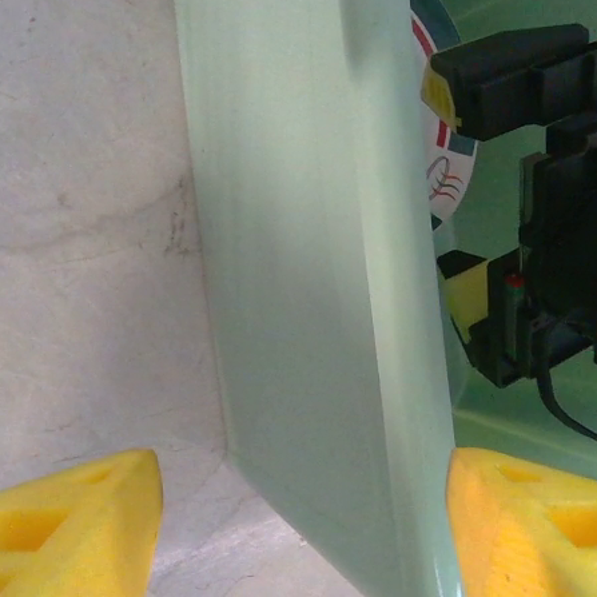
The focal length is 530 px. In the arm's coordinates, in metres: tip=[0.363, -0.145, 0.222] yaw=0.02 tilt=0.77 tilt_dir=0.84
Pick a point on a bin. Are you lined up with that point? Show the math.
Bin: pixel (353, 393)
Where the gripper would land if lowered straight down: (81, 377)
Error right in the picture ~ 0.046 m
Error up in the picture ~ 0.006 m, ignoring height (the point only appears below the landing spot because of the viewpoint)
Picture right, in the arm's axes = (cos(yaw), sin(yaw)) = (cos(0.02), sin(0.02)) = (1.000, 0.020)
Picture up, in the arm's axes = (-sin(yaw), cos(yaw)) = (-0.020, 1.000)
Move = error right * picture right + error up * picture up = 0.046 * (1.000, 0.020) + 0.006 * (-0.020, 1.000) = (0.046, 0.007) m
Target = tip + move = (0.363, -0.145) + (0.046, 0.007) = (0.409, -0.138) m
Distance to move = sqrt(0.046**2 + 0.007**2) = 0.047 m
Lined up (within 0.02 m)? 0.047 >= 0.02, so no
